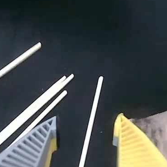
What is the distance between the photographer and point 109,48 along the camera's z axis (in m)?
0.313

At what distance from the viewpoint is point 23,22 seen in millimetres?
297

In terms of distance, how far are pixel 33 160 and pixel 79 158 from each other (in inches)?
7.72

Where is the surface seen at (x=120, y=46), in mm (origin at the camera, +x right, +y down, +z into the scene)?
(55, -55, 316)

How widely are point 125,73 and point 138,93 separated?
35mm

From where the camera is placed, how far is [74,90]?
0.293 meters

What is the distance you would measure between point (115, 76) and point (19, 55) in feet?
0.465

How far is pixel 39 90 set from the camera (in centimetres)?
28.4

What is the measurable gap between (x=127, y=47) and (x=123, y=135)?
225 mm

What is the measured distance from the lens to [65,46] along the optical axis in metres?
0.302

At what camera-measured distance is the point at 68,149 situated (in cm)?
27.5

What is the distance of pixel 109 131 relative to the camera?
0.290 metres

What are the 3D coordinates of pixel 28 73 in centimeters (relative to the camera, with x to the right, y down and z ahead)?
(-7.6, -1.4, 28.6)

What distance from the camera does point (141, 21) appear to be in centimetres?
32.9

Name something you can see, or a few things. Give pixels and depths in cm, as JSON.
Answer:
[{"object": "loose sticks", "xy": [11, 127], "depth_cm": 26.4}, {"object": "chopstick", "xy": [89, 129], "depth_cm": 28.4}]
